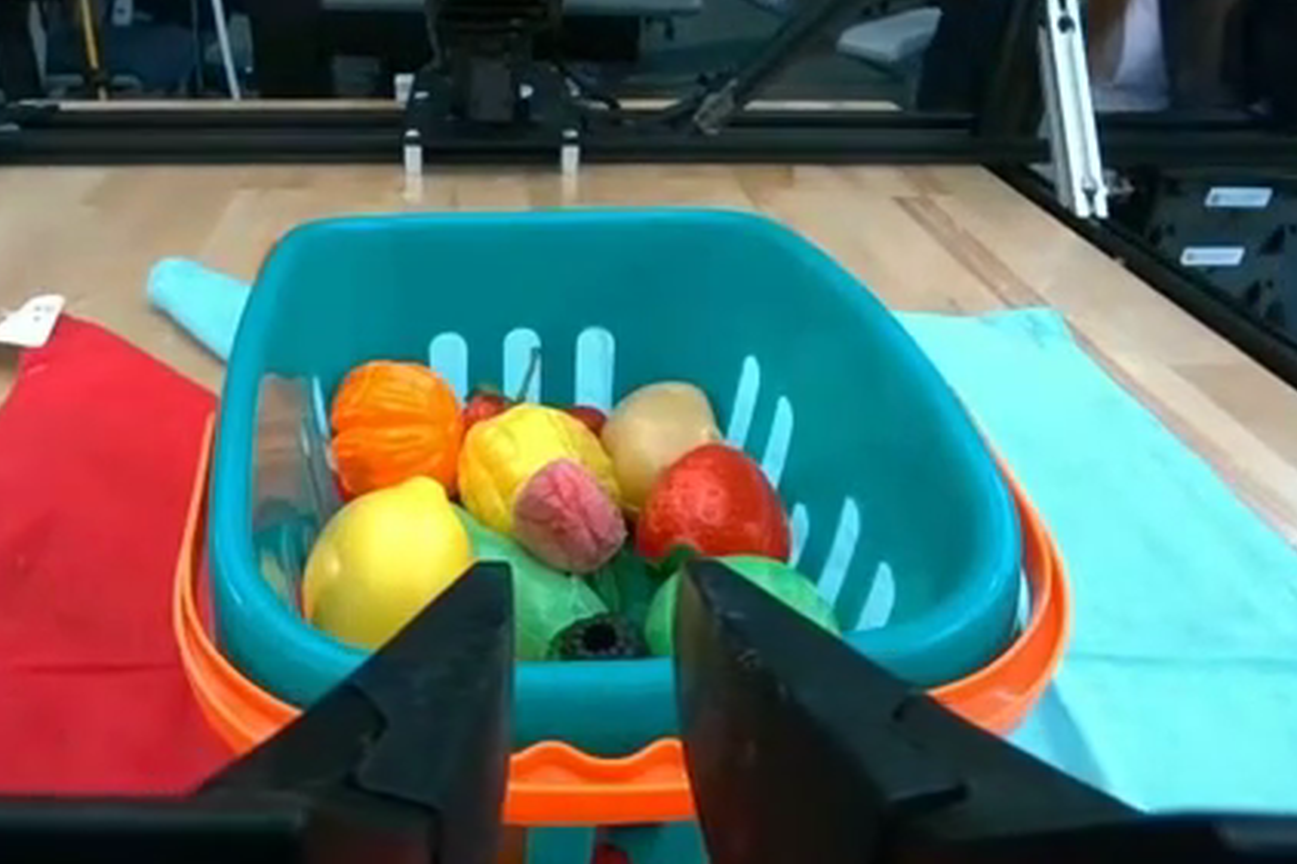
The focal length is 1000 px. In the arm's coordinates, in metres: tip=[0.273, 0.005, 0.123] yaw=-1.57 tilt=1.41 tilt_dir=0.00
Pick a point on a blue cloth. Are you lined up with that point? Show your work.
Blue cloth: pixel (1240, 699)
Spot straight below the gripper: below the picture
Gap right in the picture ~ 0.197 m
Gap up in the picture ~ 0.120 m
Picture right, in the arm's axes = (cos(yaw), sin(yaw)) = (cos(-1.57), sin(-1.57)) = (0.001, -1.000)
Picture up, in the arm's axes = (-sin(yaw), cos(yaw)) = (1.000, 0.001)
Move = gap right * picture right + gap up * picture up = 0.197 * (0.001, -1.000) + 0.120 * (1.000, 0.001) = (0.120, -0.197) m
Target = tip + move = (0.273, 0.005) + (0.120, -0.197) = (0.393, -0.192) m
Length of the move = sqrt(0.120**2 + (-0.197)**2) = 0.231 m
Lined up (within 0.02 m)? 0.231 >= 0.02, so no
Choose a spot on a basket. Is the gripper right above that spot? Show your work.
Basket: pixel (643, 296)
Spot straight below the gripper: below the picture
Gap right in the picture ~ 0.038 m
Gap up in the picture ~ 0.247 m
Picture right, in the arm's axes = (cos(yaw), sin(yaw)) = (cos(-1.57), sin(-1.57)) = (0.001, -1.000)
Picture up, in the arm's axes = (-sin(yaw), cos(yaw)) = (1.000, 0.001)
Move = gap right * picture right + gap up * picture up = 0.038 * (0.001, -1.000) + 0.247 * (1.000, 0.001) = (0.247, -0.038) m
Target = tip + move = (0.273, 0.005) + (0.247, -0.038) = (0.520, -0.033) m
Length of the move = sqrt(0.247**2 + (-0.038)**2) = 0.250 m
Lined up (within 0.02 m)? 0.250 >= 0.02, so no
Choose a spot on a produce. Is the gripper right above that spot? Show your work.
Produce: pixel (391, 545)
Spot straight below the gripper: below the picture
Gap right in the picture ~ -0.039 m
Gap up in the picture ~ 0.116 m
Picture right, in the arm's axes = (cos(yaw), sin(yaw)) = (cos(-1.57), sin(-1.57)) = (0.001, -1.000)
Picture up, in the arm's axes = (-sin(yaw), cos(yaw)) = (1.000, 0.001)
Move = gap right * picture right + gap up * picture up = -0.039 * (0.001, -1.000) + 0.116 * (1.000, 0.001) = (0.116, 0.039) m
Target = tip + move = (0.273, 0.005) + (0.116, 0.039) = (0.389, 0.044) m
Length of the move = sqrt(0.116**2 + 0.039**2) = 0.122 m
Lined up (within 0.02 m)? 0.122 >= 0.02, so no
